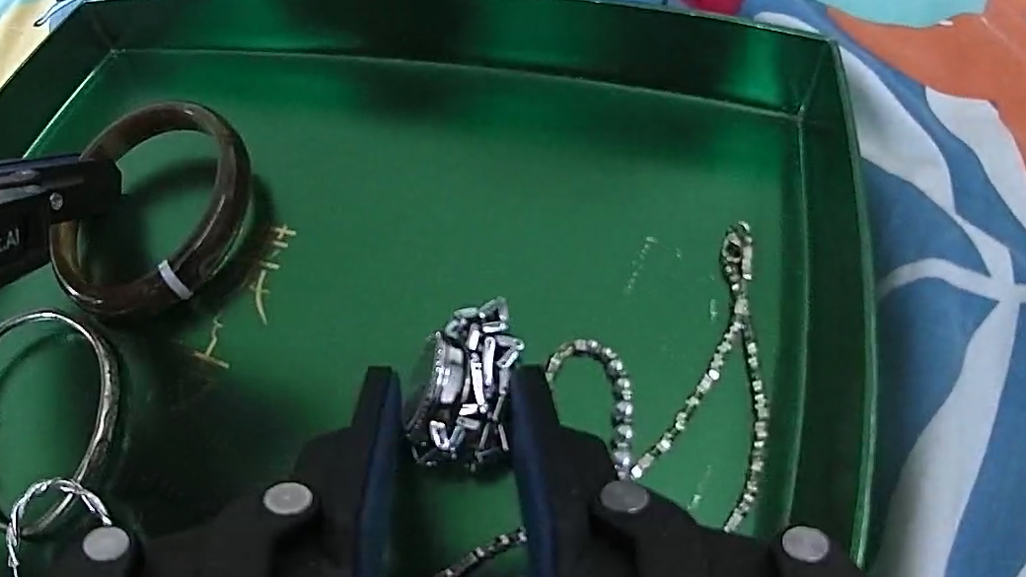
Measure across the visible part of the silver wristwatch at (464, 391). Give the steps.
Physical size: about 3.5 cm
Endpoints: (454, 466), (476, 307)
Size in pixels = sqrt((476 - 454)^2 + (466 - 307)^2) = 161 px
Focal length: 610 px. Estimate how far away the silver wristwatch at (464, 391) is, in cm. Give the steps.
Depth = focal length * physical size / size in pixels = 610 * 3.5 / 161 = 13.3 cm
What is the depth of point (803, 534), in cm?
6.5
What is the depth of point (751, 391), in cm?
12.1
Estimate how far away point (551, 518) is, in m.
0.077
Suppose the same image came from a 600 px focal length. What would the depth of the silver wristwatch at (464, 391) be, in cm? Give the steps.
Depth = focal length * physical size / size in pixels = 600 * 3.5 / 161 = 13.0 cm
